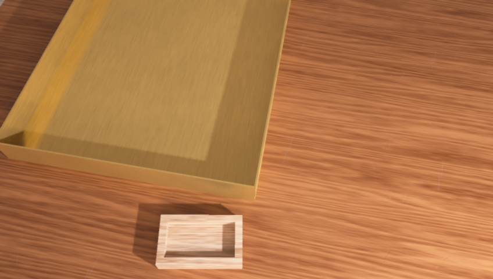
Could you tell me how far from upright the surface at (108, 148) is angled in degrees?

90°.

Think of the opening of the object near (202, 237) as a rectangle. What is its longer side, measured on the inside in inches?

2.5 inches.

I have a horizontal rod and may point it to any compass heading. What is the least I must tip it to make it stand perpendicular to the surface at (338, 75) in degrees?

90°.

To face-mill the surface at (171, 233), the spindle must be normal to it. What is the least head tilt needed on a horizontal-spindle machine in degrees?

90°.

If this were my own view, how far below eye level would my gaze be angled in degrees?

60°.

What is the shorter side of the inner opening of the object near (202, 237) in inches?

1.3 inches.

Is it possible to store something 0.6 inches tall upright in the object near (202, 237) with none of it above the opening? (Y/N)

N.

